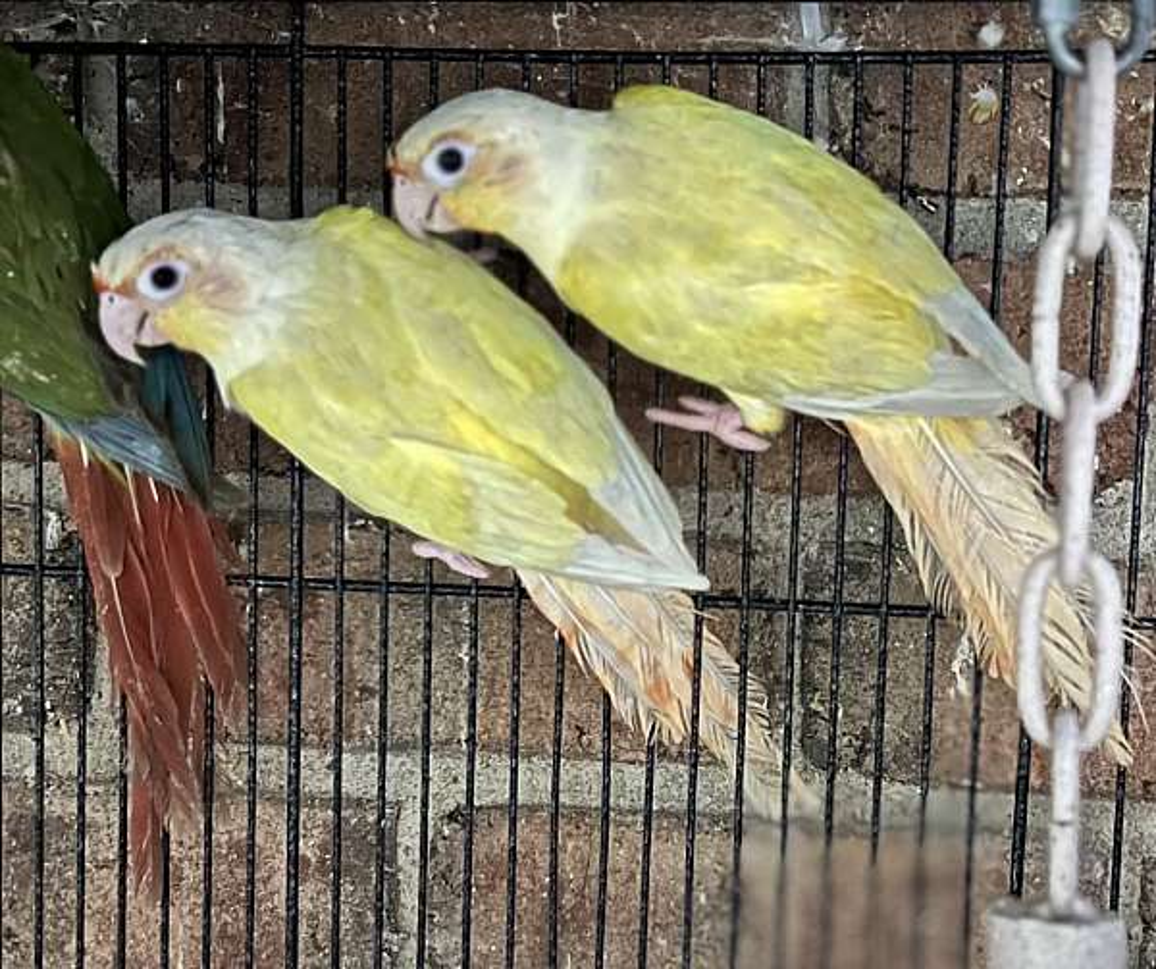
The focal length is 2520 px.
- Need depth of the spot at 492,131 from the camera. I need it in cm.
- approximately 66.8 cm
- Need depth of the pale yellow parrot at 773,313 from the camera. I need it in cm.
- approximately 65.9 cm
- Need depth of the spot at 708,474 from the camera. I need it in cm.
- approximately 77.2 cm
- Need depth of the spot at 594,291 from the camera. I need it in cm.
- approximately 66.7 cm
- Need depth of the spot at 237,451 from the camera. I need it in cm.
- approximately 78.9 cm
- I want to know how far the spot at 237,451 is from the pale yellow parrot at 773,313. I need it in cm.
- approximately 20.7 cm
- Give an estimate of the distance between the spot at 594,291 and the spot at 708,474. I need it in cm.
- approximately 12.1 cm
